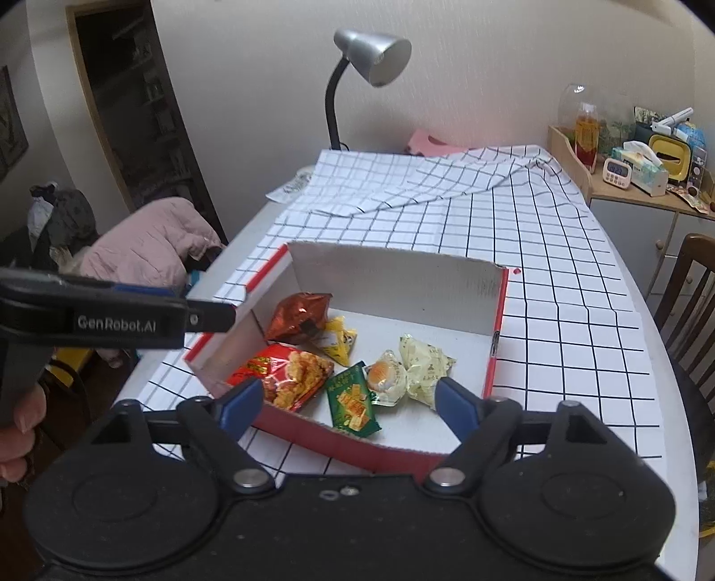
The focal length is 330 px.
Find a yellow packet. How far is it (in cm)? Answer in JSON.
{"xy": [339, 344], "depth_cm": 39.1}
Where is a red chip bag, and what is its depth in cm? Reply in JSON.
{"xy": [287, 377], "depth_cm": 32.4}
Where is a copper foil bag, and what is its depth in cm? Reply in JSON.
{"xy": [298, 316], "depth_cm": 36.5}
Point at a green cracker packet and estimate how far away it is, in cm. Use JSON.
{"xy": [351, 402], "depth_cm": 33.1}
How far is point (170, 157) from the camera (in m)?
2.83
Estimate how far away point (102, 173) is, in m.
1.52
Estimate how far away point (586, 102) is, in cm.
56.2
